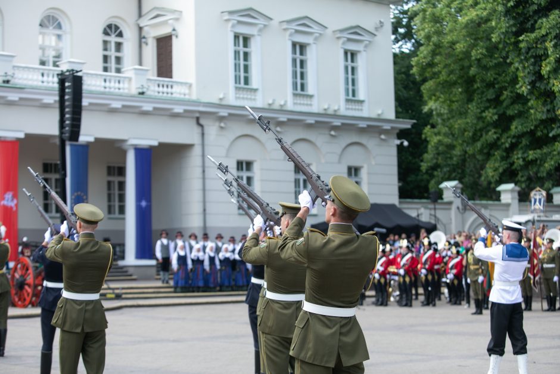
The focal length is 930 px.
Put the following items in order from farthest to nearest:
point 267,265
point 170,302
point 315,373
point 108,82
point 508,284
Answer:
1. point 108,82
2. point 170,302
3. point 508,284
4. point 267,265
5. point 315,373

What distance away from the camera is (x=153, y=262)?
31469mm

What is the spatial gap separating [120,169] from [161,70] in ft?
13.0

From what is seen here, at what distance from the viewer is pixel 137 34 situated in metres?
35.0

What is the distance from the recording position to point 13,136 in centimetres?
2883

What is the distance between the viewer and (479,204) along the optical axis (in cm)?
3709

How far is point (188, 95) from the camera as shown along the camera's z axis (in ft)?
108

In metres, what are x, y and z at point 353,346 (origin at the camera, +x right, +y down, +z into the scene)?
(0.58, 1.25, 7.31)

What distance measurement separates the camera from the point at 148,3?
114 ft

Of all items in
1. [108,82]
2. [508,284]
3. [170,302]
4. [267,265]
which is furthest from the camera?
[108,82]

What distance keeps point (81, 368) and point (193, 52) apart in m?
20.9

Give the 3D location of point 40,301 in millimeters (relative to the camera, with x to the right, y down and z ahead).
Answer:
(-3017, 1439, 11742)

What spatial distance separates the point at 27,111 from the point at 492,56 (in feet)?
53.6

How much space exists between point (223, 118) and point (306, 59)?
189 inches

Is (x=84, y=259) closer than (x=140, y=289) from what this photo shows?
Yes

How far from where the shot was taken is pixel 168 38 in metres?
34.0

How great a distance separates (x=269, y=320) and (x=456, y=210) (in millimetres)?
28981

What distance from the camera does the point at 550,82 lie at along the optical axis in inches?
1052

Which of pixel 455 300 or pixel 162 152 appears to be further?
pixel 162 152

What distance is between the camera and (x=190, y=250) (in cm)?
2998

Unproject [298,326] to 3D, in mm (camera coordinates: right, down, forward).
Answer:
(144, 1107, 7410)

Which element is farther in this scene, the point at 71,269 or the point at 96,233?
the point at 96,233

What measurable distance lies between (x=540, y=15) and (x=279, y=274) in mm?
20025
